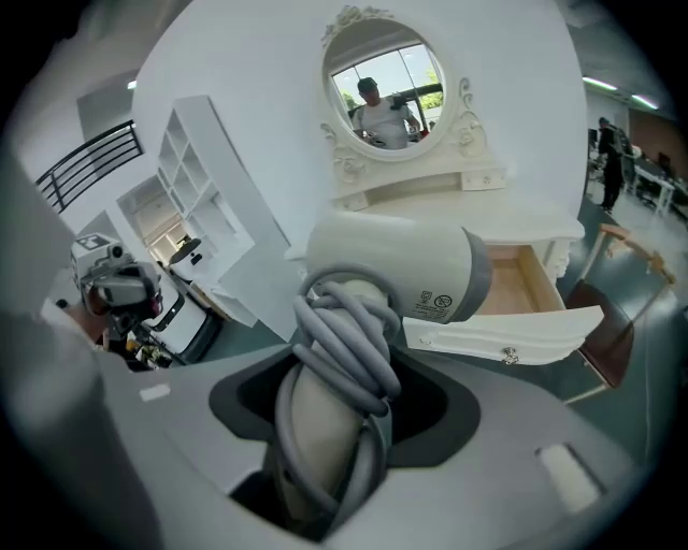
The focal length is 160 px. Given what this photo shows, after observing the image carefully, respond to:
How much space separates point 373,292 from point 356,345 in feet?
0.12

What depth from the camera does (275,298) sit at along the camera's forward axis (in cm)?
120.5

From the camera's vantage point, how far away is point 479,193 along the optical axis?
44.3 centimetres

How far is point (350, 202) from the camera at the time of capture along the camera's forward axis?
0.69 m

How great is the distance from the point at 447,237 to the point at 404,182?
66.6cm

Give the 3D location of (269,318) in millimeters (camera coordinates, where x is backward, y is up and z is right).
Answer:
(-1145, -356, -570)

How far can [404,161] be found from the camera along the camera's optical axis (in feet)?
1.93

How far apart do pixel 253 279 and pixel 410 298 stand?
116.8 cm

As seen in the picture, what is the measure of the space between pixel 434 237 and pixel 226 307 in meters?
1.86

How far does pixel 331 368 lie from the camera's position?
7.6cm

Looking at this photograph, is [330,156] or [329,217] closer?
[329,217]

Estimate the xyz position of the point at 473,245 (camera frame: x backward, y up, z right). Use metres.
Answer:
(-0.101, 0.020, 0.096)

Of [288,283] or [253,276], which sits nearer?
[253,276]

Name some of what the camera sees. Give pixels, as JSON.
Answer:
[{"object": "wooden drawer", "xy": [527, 286]}]

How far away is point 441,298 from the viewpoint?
102 mm

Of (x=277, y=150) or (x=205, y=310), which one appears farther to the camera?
(x=205, y=310)

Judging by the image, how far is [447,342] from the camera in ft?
0.89

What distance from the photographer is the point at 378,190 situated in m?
0.69
